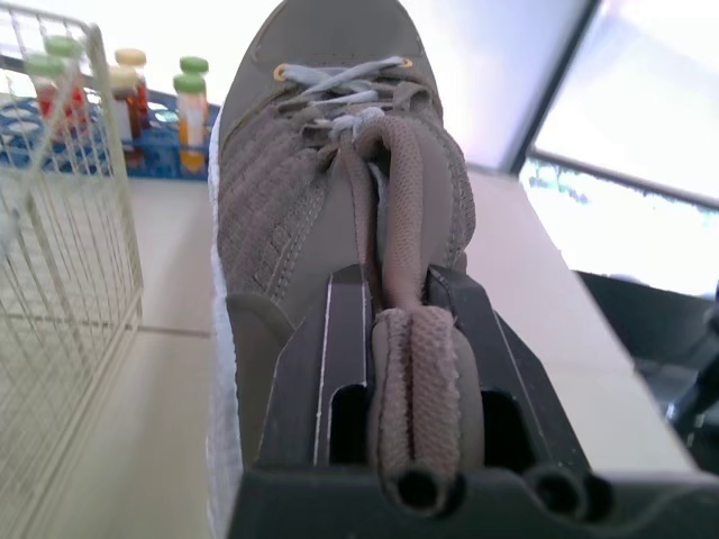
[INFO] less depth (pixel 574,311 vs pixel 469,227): pixel 469,227
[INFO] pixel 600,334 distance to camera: 17.5 inches
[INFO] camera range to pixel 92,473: 10.4 inches
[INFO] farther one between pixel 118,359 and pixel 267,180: pixel 118,359
